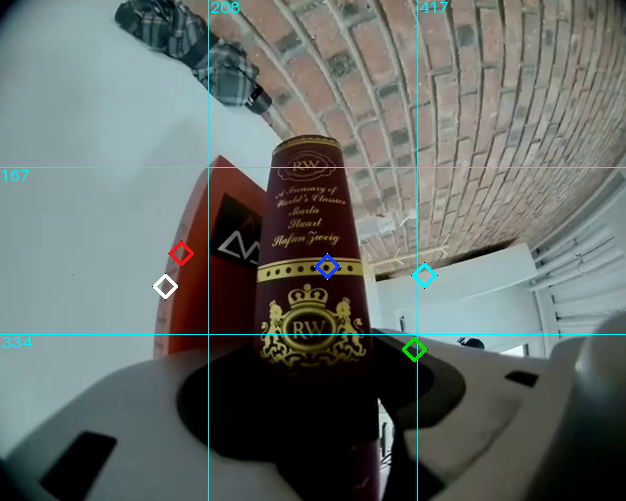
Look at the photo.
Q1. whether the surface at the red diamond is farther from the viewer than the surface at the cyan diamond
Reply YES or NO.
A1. NO

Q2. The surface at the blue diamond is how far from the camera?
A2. 9.0 cm

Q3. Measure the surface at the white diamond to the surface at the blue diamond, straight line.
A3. 10.5 cm

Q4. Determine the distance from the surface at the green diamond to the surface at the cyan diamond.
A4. 129.6 cm

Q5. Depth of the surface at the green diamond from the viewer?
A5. 7.6 cm

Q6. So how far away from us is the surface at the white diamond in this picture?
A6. 9.1 cm

